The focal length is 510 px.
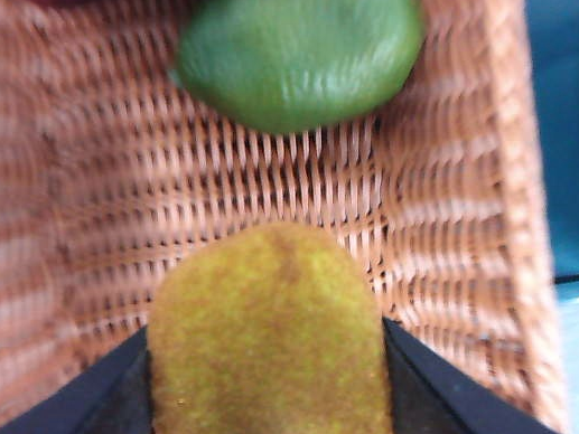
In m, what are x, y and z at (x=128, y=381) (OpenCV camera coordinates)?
(-0.031, 0.032, 0.097)

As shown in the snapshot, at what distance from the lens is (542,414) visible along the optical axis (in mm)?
169

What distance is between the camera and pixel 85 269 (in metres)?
0.216

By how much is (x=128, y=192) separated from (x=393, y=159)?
11.3cm

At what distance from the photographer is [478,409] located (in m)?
0.082

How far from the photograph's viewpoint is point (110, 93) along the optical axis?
213 mm

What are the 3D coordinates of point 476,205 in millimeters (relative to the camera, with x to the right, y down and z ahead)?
(66, -4, 182)

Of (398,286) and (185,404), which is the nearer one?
(185,404)

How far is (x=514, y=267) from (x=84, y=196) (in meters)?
0.169

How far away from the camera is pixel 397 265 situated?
220 millimetres

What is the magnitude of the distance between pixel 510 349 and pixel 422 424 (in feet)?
0.321

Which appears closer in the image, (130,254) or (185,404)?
(185,404)

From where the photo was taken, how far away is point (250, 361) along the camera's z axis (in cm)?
9.7

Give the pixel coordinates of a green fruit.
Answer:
[299,43]

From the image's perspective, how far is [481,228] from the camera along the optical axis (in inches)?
7.17

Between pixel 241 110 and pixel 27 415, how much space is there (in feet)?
0.411

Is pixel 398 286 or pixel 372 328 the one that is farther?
pixel 398 286

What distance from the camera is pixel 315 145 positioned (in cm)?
22.0
